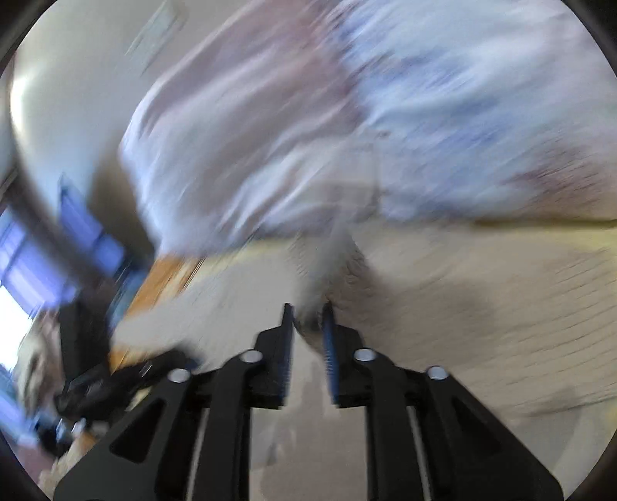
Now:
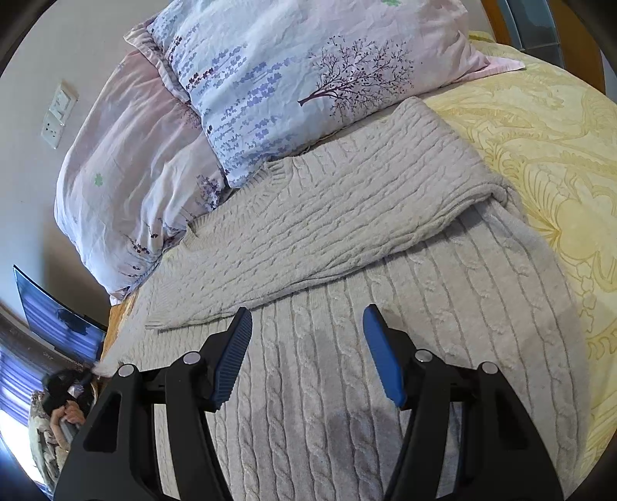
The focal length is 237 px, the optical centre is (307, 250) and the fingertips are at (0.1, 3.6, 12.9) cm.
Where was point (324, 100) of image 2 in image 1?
[527, 190]
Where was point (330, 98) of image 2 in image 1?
[533, 190]
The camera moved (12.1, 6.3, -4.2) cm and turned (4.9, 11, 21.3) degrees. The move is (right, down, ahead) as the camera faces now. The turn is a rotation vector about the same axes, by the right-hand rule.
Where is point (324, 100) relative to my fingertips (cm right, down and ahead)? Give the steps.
Same point in image 1: (527, 190)
Lens distortion: too large to triangulate
Depth ≈ 22.4 cm
Right of the camera ≈ 1.9 cm
Down from the camera ≈ -16.6 cm
From the fingertips = (right, down, depth) − fingertips = (1.9, -16.6, 22.4) − (0.1, 3.6, 12.9) = (1.8, -20.2, 9.5) cm
Between the fingers? no
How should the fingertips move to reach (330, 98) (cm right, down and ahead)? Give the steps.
Same point in image 1: (533, 190)
Lens distortion: too large to triangulate
Depth ≈ 22.2 cm
Right of the camera ≈ 2.5 cm
Down from the camera ≈ -16.8 cm
From the fingertips = (right, down, depth) − fingertips = (2.5, -16.8, 22.2) − (0.1, 3.6, 12.9) = (2.4, -20.4, 9.3) cm
Between the fingers? no
